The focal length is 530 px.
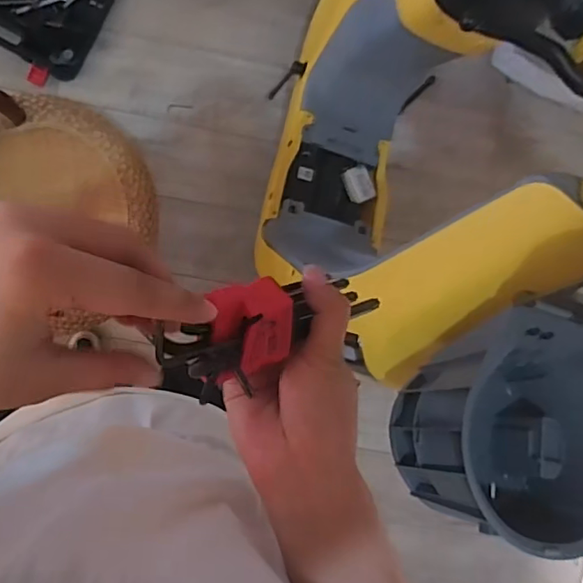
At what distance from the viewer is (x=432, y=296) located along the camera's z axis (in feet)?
2.56

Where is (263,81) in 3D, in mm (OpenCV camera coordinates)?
(-97, -527, 1445)

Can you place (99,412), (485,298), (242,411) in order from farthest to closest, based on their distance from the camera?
(485,298)
(99,412)
(242,411)

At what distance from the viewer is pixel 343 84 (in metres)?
1.17

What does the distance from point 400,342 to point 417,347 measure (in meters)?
0.03

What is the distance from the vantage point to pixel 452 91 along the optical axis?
5.320 ft

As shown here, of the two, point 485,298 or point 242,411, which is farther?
point 485,298

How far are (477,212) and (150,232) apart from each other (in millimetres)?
650

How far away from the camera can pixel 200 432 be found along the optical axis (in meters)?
0.40

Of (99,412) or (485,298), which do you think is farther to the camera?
(485,298)

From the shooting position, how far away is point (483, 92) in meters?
1.63

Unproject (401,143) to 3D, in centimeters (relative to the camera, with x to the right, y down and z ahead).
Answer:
(26.1, -37.8, 157.2)

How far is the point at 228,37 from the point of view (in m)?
1.44

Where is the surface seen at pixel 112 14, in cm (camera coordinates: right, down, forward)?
(-46.9, -69.0, 135.2)

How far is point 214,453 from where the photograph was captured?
381 millimetres

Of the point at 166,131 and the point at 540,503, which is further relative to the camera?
the point at 166,131

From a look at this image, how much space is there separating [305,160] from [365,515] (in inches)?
41.21

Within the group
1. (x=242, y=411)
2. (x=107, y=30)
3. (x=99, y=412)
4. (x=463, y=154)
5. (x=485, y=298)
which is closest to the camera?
(x=242, y=411)

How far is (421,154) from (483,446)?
3.130ft

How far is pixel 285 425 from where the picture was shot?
30.8 centimetres

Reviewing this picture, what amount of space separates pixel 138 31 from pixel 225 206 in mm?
488

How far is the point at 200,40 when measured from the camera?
142.3 centimetres

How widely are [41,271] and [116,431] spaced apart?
21.2 centimetres
